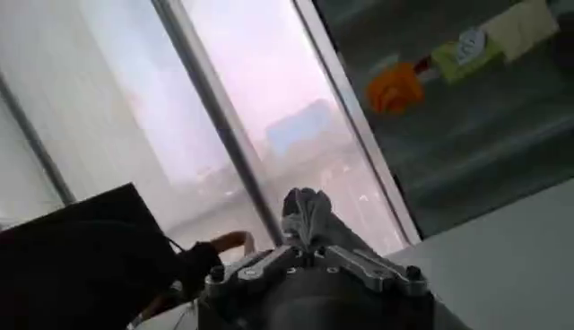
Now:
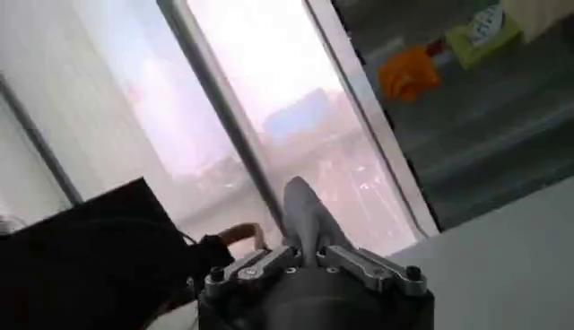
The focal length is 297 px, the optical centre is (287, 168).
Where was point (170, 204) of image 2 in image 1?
[166, 211]
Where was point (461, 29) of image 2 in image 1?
[446, 48]
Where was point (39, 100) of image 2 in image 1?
[43, 106]
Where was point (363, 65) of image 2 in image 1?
[350, 82]
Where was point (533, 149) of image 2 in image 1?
[520, 165]
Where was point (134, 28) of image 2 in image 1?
[137, 39]
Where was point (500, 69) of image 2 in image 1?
[488, 87]
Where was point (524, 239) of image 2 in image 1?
[484, 251]
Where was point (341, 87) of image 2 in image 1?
[334, 100]
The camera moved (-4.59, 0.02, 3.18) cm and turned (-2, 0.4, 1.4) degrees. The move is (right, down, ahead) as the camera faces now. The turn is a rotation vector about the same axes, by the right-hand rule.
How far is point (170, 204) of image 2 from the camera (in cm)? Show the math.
Match in image 1: (166, 211)
Lens distortion: small
With the camera's turn undone = (166, 211) rotated by (2, -0.4, -1.4) degrees = (165, 204)
Disparity in x = 165 − 170 = -5 px, too small to triangulate
Estimated depth ≈ 194.5 cm
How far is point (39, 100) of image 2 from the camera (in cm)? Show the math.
Match in image 1: (43, 106)
Lens distortion: small
With the camera's turn undone = (43, 106) rotated by (2, -0.4, -1.4) degrees = (36, 101)
Disparity in x = 36 − 39 = -3 px, too small to triangulate
Estimated depth ≈ 189.5 cm
